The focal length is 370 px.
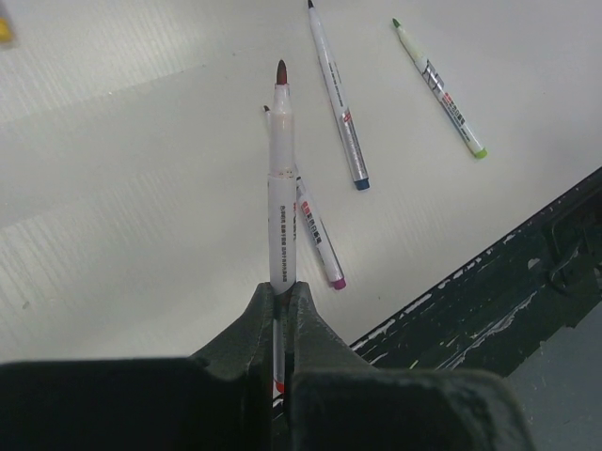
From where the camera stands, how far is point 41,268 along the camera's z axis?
0.189 m

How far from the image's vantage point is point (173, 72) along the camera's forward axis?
21.5cm

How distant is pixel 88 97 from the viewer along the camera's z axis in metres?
0.197

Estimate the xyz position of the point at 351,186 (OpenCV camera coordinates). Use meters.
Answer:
(0.033, -0.031, 0.265)

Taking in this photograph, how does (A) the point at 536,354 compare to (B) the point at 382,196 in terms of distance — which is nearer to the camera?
(B) the point at 382,196

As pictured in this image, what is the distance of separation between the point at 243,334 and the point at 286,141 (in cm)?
6.3

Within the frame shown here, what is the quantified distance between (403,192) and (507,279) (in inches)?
5.47

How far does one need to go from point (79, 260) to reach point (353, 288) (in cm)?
17.4

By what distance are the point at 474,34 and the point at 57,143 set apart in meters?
0.328

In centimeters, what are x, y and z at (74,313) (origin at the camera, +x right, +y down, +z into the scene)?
(-12.5, 4.6, 19.5)

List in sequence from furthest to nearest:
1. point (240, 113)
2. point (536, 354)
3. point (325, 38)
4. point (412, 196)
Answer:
1. point (536, 354)
2. point (412, 196)
3. point (325, 38)
4. point (240, 113)

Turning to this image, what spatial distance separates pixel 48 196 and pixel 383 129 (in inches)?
8.67

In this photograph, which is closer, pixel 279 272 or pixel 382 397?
pixel 382 397

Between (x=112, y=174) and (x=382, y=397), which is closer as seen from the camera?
(x=382, y=397)

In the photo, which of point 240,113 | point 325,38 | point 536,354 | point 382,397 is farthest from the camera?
point 536,354

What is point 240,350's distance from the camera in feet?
0.257

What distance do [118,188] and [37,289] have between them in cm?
6.7

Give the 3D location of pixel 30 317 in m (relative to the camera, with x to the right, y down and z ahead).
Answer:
(-0.142, 0.046, 0.187)

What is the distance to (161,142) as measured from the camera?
0.697ft

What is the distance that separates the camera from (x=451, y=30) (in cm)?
30.3

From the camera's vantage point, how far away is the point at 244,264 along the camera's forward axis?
233 millimetres

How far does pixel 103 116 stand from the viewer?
7.89 inches

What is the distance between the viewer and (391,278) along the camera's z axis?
0.920 ft
